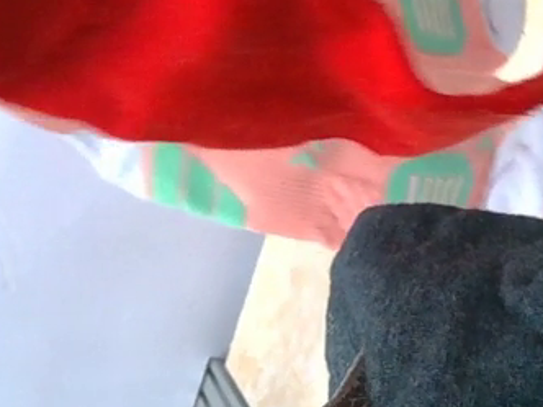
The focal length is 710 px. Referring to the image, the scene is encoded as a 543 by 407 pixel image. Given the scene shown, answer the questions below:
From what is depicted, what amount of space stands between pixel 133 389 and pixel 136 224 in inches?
7.85

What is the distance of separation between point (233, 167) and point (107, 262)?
0.56 m

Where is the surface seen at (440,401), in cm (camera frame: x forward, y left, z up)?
(9.4, -2.3, -2.7)

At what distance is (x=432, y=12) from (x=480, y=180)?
11.8 centimetres

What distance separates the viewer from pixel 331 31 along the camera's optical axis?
14.2cm

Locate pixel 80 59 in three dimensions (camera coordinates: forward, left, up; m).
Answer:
(0.160, 0.038, 0.029)

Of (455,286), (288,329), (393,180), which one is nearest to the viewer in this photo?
(455,286)

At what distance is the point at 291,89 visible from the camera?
15.7 centimetres

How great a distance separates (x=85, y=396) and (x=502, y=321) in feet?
2.69

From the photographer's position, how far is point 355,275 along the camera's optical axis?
0.14 meters

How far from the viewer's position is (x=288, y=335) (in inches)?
27.04

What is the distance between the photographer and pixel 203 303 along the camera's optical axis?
87.7cm

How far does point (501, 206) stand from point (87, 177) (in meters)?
0.58

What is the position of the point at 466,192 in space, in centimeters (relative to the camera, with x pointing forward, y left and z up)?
(31.0, -8.8, 0.5)

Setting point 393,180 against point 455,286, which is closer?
point 455,286

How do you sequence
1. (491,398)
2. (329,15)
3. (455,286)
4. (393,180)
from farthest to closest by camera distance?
1. (393,180)
2. (329,15)
3. (455,286)
4. (491,398)

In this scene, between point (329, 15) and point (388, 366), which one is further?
point (329, 15)

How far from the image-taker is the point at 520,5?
0.40 meters

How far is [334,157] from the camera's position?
0.30 metres

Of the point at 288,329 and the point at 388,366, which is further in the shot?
the point at 288,329

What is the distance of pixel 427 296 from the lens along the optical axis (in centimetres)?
11.6

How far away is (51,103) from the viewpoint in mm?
169

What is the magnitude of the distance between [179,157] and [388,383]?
0.714 ft
